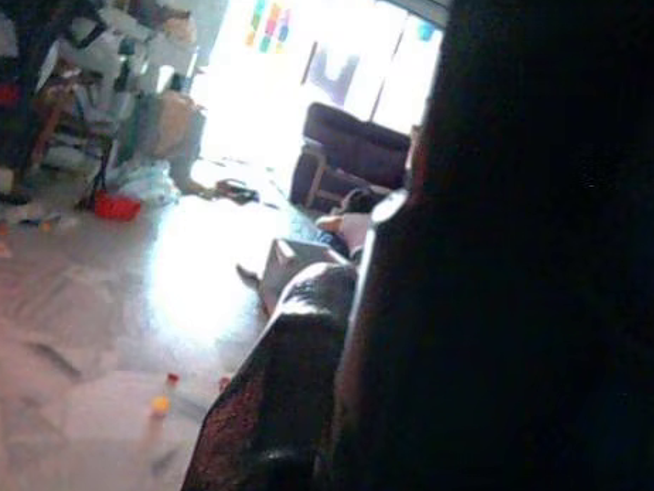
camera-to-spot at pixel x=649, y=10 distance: 1.7 in.
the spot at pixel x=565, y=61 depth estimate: 1.8 in.
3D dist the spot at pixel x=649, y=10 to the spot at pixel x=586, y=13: 0.2 in.
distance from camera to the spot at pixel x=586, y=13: 1.8 in.
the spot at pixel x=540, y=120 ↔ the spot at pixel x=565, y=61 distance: 0.2 in.
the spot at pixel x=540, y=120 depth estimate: 1.9 in.
